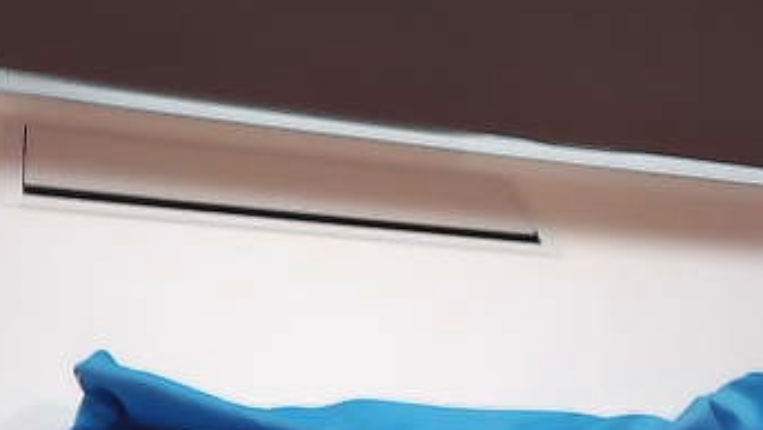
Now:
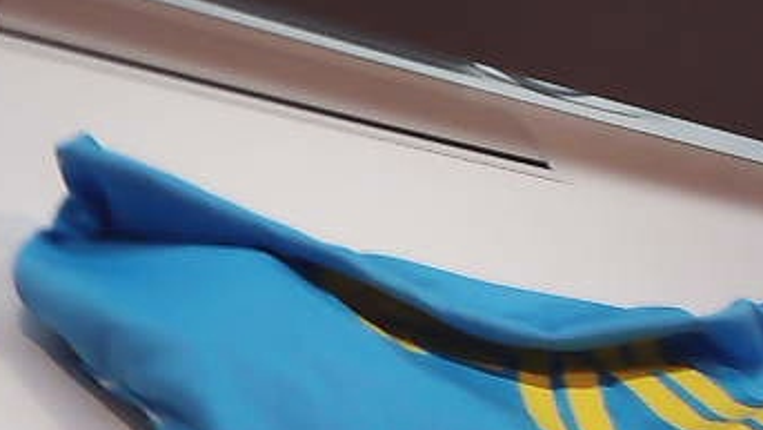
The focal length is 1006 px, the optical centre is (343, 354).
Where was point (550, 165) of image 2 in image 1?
[539, 238]
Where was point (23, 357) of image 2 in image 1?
out of view
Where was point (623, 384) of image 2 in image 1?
out of view
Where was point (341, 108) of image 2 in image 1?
[339, 209]
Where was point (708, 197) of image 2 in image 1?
[700, 243]
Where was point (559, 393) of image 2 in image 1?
out of view
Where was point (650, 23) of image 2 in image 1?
[635, 79]
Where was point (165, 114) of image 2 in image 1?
[176, 255]
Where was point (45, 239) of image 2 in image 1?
out of view
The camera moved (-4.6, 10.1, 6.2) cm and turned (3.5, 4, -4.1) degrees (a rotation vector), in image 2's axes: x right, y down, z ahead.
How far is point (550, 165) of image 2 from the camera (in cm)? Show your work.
In image 1: (539, 238)
Lens distortion: small
Corrected for the turn = (539, 238) rotated by (-3.5, -4, 4.1) degrees = (472, 312)
Parallax in y = 312 - 165 = 147 px
Pixels from centre = 312 - 354 = -42 px
Depth = (focal length * move down - pixels from centre * move ahead) / parallax = (1006 * 10.1 - (-42) * 6.2) / 147 = (10160.6 - (-260.4)) / 147 = 10421 / 147 = 70.9 cm
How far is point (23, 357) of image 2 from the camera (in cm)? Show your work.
In image 1: out of view, so can't triangulate
Depth ~ 35.0 cm
